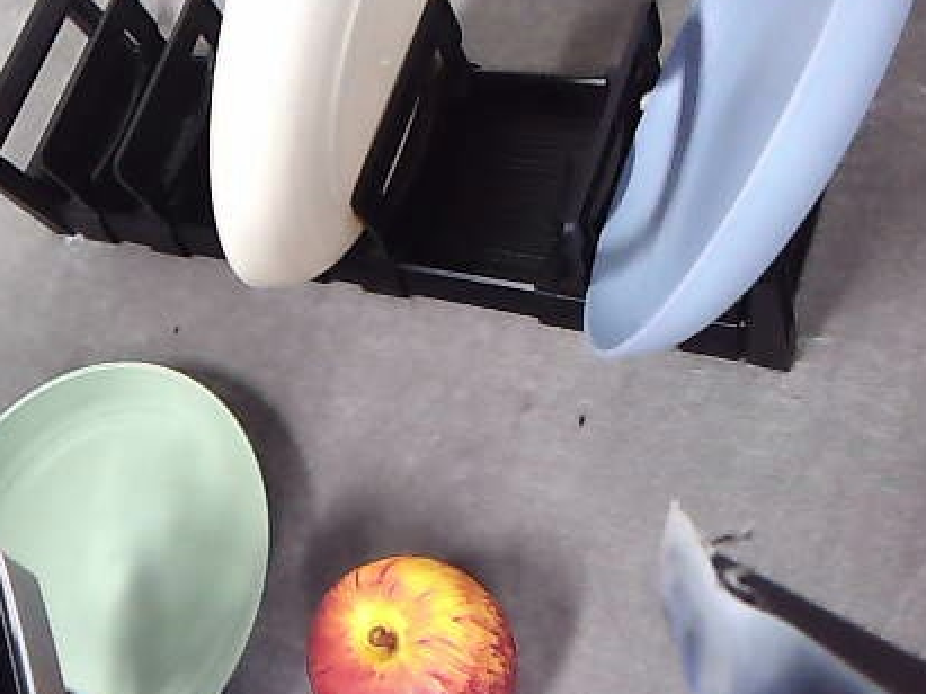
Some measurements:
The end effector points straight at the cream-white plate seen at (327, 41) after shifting zero centimetres to the right and five centimetres up.
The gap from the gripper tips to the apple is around twenty-three centimetres.
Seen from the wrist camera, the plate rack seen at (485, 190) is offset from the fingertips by eight centimetres to the right.
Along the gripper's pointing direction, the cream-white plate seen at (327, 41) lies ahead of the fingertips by twenty-four centimetres.
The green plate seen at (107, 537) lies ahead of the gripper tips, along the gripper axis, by thirty-two centimetres.
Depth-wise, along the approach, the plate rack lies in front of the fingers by thirty-six centimetres.
